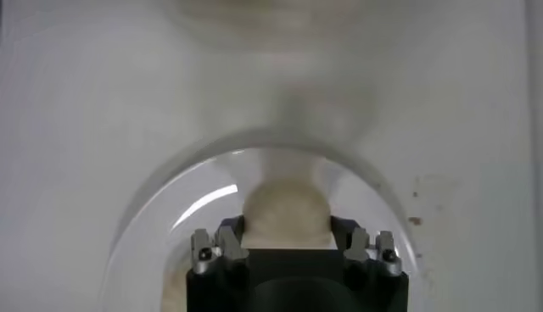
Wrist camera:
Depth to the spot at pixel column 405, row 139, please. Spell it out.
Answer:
Thirty-four centimetres
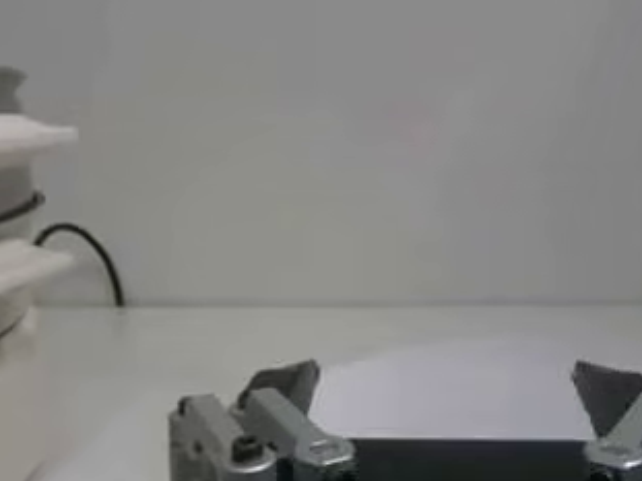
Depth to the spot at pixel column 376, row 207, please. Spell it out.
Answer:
Sixty-three centimetres
